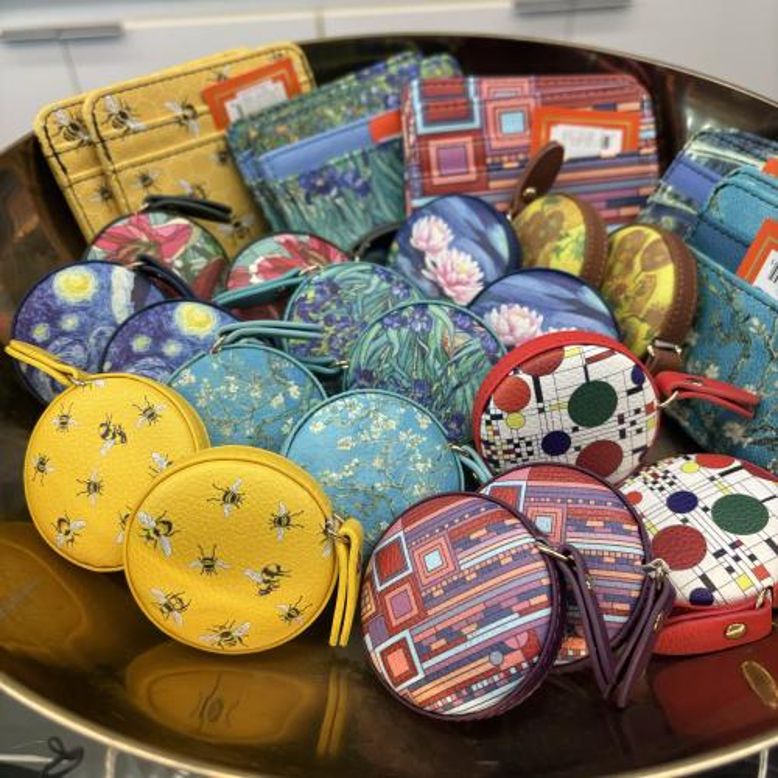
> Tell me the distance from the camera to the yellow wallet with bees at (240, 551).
19.9 in.
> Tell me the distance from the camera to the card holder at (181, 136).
30.0 in.
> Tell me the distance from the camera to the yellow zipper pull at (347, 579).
20.1 in.
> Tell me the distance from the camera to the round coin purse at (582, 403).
22.6 in.
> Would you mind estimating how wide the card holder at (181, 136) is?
5.1 in.
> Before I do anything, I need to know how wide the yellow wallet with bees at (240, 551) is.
4.1 in.
